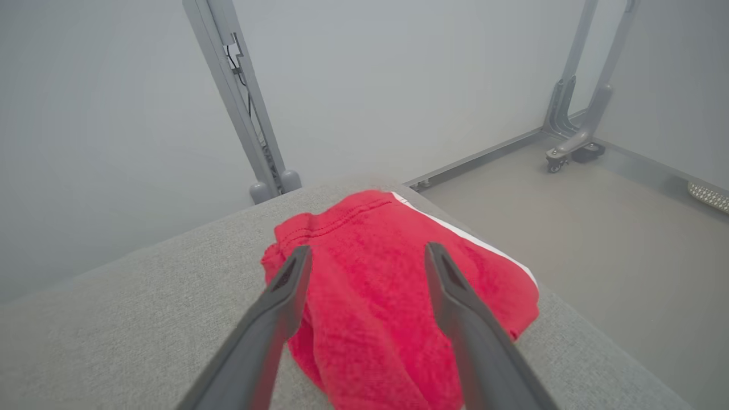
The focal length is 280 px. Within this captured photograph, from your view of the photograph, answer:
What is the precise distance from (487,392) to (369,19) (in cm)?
60.0

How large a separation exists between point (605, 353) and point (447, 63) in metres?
0.631

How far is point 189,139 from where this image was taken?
19.43 inches

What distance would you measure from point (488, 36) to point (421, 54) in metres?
0.176

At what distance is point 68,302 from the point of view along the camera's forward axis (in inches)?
8.82

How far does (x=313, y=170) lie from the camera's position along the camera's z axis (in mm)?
639

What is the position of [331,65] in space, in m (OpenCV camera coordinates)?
(-0.063, -0.304, 0.520)

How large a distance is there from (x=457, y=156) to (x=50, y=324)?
834 millimetres

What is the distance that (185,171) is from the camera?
523 mm

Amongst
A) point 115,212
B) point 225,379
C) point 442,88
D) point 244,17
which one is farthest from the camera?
point 442,88

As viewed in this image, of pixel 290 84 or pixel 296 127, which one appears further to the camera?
pixel 296 127

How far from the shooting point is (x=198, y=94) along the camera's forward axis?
45.9 cm

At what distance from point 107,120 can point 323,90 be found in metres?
0.355

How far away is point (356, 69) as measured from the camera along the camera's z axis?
21.32 inches

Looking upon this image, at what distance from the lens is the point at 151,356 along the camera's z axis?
17.9 centimetres

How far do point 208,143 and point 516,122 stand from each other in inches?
31.76

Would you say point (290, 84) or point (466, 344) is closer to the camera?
point (466, 344)

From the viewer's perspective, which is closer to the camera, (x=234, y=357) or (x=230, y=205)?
(x=234, y=357)

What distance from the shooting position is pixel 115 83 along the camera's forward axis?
403 mm

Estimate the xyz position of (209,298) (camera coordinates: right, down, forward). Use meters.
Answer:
(-0.117, 0.052, 0.210)

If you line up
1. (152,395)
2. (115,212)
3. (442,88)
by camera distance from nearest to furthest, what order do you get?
(152,395) < (115,212) < (442,88)

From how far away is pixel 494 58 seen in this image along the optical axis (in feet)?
2.156

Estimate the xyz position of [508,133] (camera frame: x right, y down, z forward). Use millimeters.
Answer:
(423, -284, 834)
